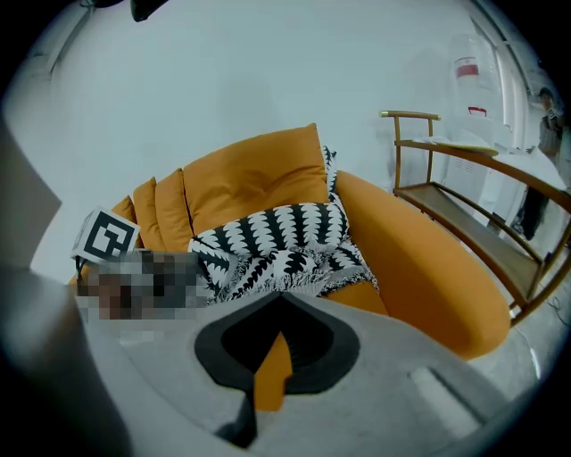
(1) Is it pixel (265,282) or pixel (295,187) that's farther from the camera?
Solution: Pixel (295,187).
(2) Is it pixel (236,249) or pixel (308,167) that's farther from the camera?
Solution: Pixel (308,167).
(3) Is it pixel (240,166) or pixel (364,315) that's farther from the camera?
Solution: Pixel (240,166).
(4) please estimate depth for pixel (402,162)
A rough figure will do.
Solution: 523 mm.
